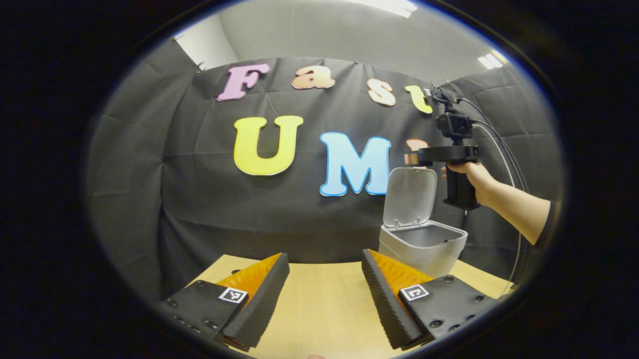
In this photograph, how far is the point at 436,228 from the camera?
1.335 feet

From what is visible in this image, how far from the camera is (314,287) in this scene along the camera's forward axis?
0.492 meters

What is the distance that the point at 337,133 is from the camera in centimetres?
75.7

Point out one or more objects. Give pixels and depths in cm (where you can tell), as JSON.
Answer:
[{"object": "wooden table", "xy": [324, 304], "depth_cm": 38.3}, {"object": "grey bin", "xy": [422, 245]}]

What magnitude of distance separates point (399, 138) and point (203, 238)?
50.17 inches

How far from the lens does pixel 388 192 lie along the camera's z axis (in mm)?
456

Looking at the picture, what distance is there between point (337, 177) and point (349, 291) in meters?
0.565

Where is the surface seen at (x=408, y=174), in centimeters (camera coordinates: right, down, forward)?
(28.6, -3.5, 45.2)

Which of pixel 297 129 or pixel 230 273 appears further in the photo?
pixel 297 129

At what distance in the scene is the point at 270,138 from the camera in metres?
0.723

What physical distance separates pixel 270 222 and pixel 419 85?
1589 mm

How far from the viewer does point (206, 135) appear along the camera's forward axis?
0.669m

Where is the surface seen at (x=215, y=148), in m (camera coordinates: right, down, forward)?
(-0.529, -0.205, 0.677)

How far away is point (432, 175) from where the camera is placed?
1.504ft

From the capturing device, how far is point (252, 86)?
2.354 ft

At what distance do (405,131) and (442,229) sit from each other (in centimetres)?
70.7

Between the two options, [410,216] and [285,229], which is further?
[285,229]

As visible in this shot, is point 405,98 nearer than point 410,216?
No
